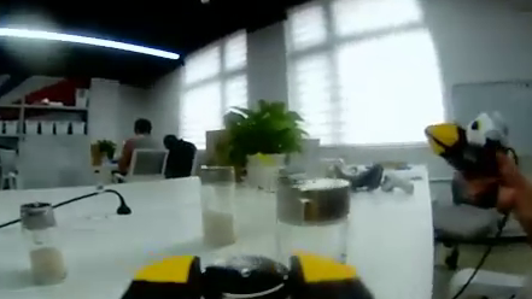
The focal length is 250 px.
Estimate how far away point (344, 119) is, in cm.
245.5
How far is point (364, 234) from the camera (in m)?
0.378
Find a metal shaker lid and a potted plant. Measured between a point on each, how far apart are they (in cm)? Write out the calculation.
Metal shaker lid: pixel (244, 287), depth ≈ 9.4 cm
Potted plant: pixel (262, 134), depth ≈ 106.9 cm
Difference in the image plane ≈ 12.7 cm
Depth difference = 106.9 − 9.4 = 97.5 cm
Total distance = √(difference in the image plane² + depth difference²) = √(12.7² + 97.5²) = 98.3 cm
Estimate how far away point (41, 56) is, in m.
3.481
